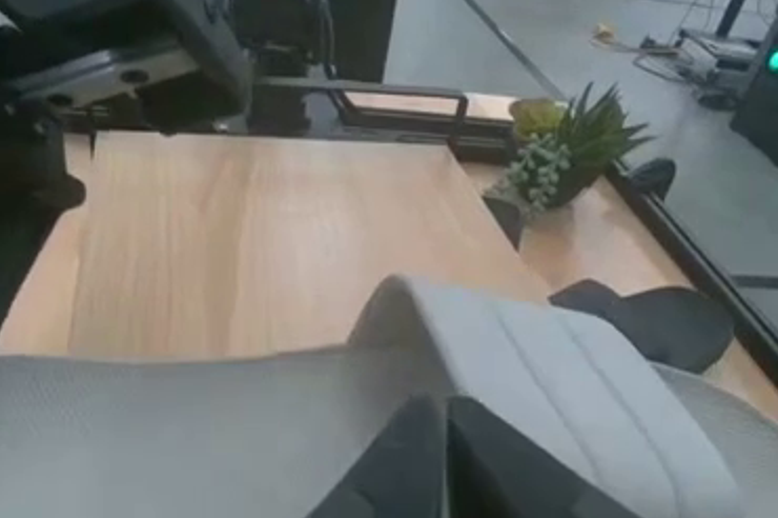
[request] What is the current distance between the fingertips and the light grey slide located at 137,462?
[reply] Roughly 8.6 centimeters
